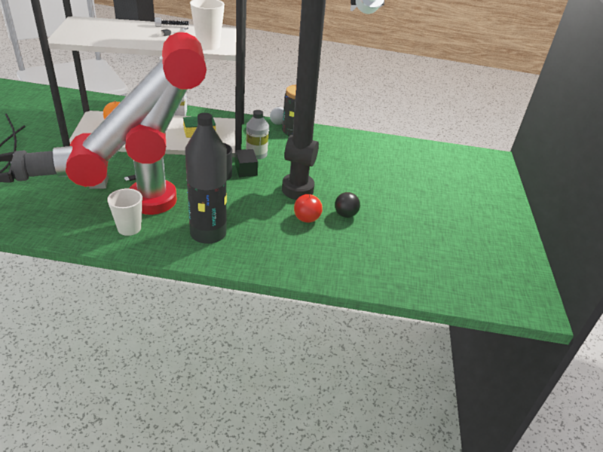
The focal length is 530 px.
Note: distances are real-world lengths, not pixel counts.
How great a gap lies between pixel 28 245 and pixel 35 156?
20.5cm

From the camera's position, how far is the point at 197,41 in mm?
1161

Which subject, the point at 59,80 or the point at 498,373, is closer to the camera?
the point at 498,373

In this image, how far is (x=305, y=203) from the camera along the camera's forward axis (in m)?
1.306

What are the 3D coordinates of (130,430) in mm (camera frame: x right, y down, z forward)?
(-555, 663, 1715)

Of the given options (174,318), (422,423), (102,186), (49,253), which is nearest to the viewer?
(49,253)

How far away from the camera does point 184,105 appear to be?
1.691m

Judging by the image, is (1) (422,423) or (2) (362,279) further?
(1) (422,423)

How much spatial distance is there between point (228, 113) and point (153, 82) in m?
0.636

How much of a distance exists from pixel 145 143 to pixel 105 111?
0.448m

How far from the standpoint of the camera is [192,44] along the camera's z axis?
3.679 ft

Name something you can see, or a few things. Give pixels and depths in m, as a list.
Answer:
- bottle [206,182]: 1.143 m
- ball [277,115]: 1.696 m
- block [246,163]: 1.454 m

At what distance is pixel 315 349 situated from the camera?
203.4 cm

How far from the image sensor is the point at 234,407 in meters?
1.812

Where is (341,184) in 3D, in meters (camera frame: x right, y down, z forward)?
(0.114, -0.118, 1.497)

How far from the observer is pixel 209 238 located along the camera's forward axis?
1.242 metres

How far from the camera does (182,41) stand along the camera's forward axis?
3.667ft

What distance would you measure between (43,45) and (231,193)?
592 mm
